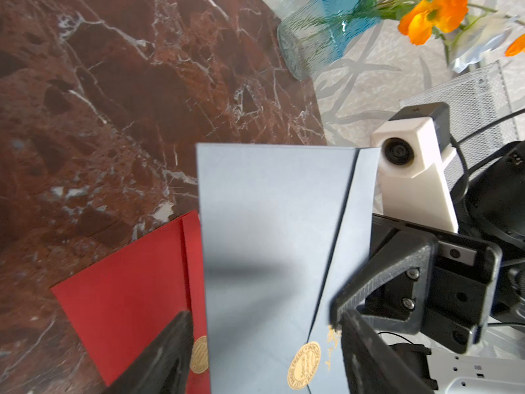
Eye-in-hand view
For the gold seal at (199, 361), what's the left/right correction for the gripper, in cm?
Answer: left: 5.9
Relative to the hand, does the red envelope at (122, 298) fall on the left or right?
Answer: left
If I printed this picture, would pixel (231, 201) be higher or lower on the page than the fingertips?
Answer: higher
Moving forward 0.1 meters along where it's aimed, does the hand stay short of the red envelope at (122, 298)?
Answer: no
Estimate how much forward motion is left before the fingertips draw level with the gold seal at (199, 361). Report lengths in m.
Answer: 0.048
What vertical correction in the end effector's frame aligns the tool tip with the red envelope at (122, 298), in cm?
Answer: down: 4.3
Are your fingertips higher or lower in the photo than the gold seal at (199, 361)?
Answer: higher
